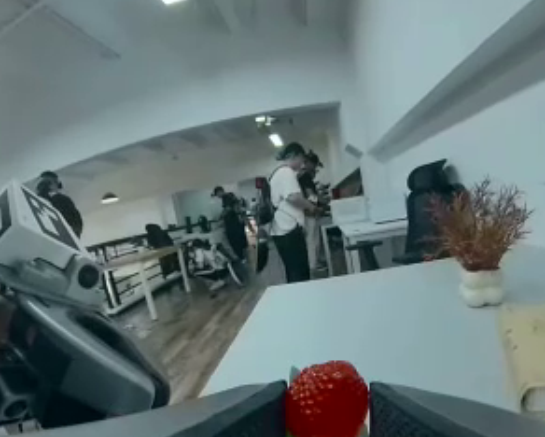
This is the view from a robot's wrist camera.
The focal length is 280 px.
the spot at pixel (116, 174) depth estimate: 5.07 m
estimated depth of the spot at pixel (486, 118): 0.93 m
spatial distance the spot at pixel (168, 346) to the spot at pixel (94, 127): 2.78 m
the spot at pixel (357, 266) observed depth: 1.94 m
